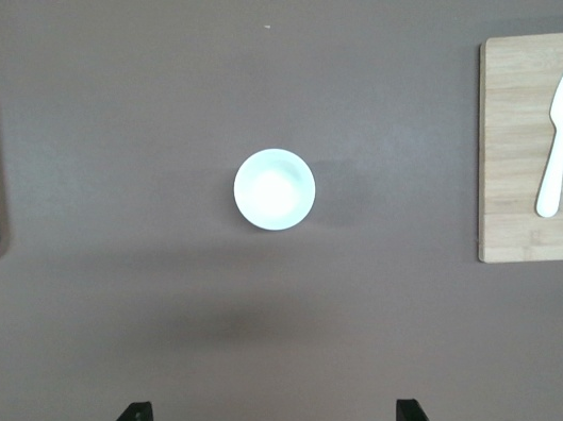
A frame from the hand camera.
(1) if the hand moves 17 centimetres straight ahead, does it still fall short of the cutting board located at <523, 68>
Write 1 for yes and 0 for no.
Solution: 1
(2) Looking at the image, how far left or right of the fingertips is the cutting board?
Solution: right: 24.7 centimetres
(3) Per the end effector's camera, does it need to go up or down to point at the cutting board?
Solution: up
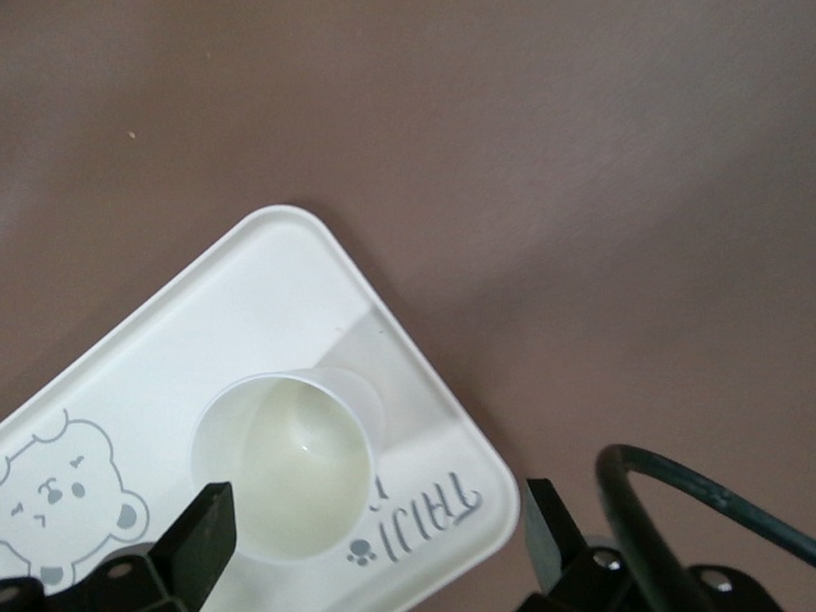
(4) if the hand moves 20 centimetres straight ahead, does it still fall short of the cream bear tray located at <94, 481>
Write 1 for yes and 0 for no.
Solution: 0
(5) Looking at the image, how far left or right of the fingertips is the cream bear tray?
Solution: left: 17.9 centimetres
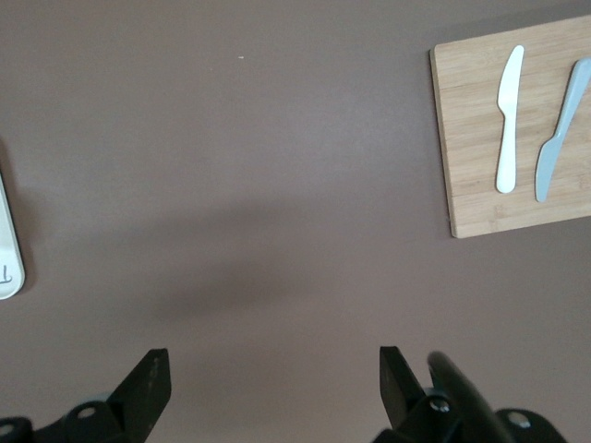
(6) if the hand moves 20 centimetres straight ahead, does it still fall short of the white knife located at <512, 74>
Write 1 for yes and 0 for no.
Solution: 1
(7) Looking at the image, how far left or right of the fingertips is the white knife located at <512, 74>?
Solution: right: 27.1 centimetres
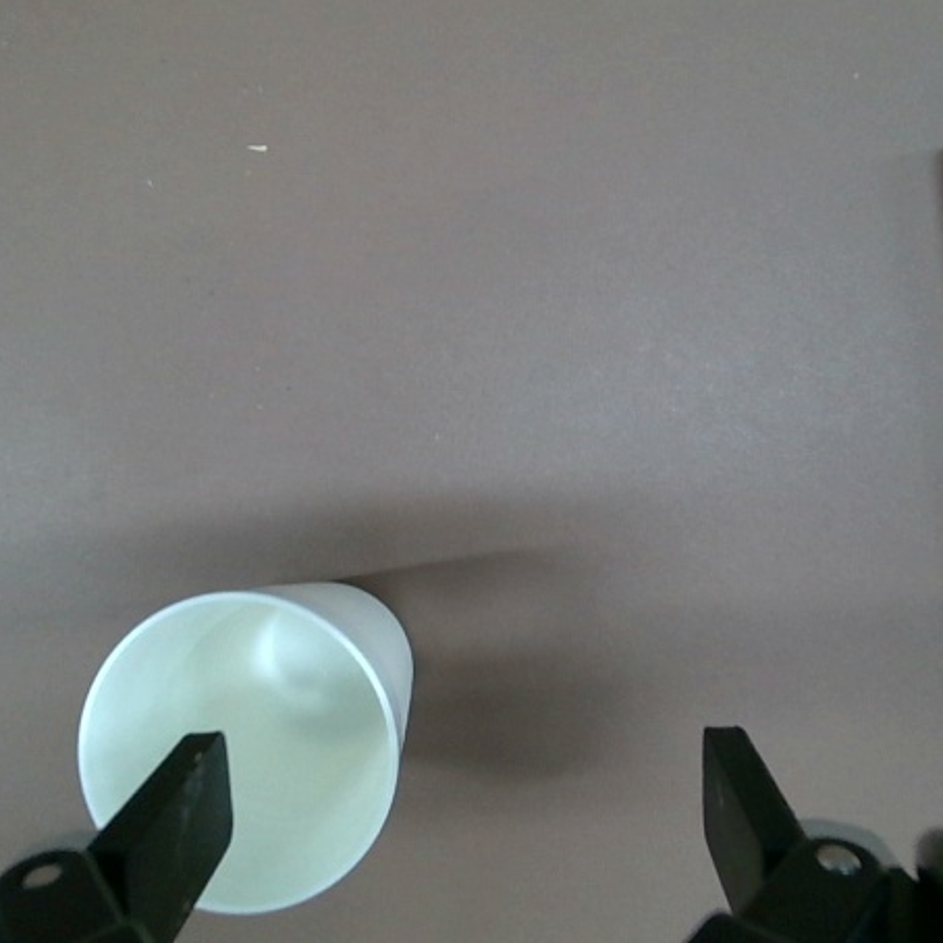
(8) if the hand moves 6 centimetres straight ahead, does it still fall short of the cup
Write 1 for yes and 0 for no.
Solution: 1
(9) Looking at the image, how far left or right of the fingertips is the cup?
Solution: left: 6.1 centimetres
